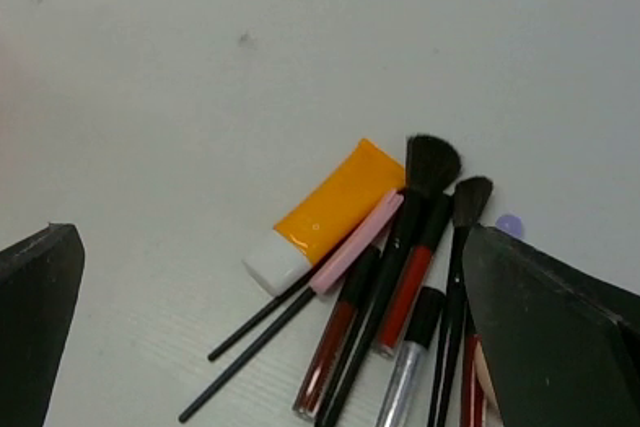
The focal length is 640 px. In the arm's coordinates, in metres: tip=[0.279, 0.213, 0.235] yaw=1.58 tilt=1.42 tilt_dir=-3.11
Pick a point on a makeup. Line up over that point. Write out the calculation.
Makeup: pixel (396, 307)
Where the gripper would land: (329, 413)
Gap right in the picture ≈ 0.041 m
Gap up in the picture ≈ 0.056 m
Picture right, in the arm's axes = (cos(yaw), sin(yaw)) = (cos(1.58), sin(1.58)) = (-0.009, 1.000)
Picture up, in the arm's axes = (-sin(yaw), cos(yaw)) = (-1.000, -0.009)
Move = gap right × picture right + gap up × picture up = 0.041 × (-0.009, 1.000) + 0.056 × (-1.000, -0.009) = (-0.056, 0.040) m
Target = tip + move = (0.279, 0.213) + (-0.056, 0.040) = (0.223, 0.253) m
Length of the move = √((-0.056)² + 0.040²) = 0.069 m
Lined up before the move (within 0.02 m)? 0.069 ≥ 0.02, so no
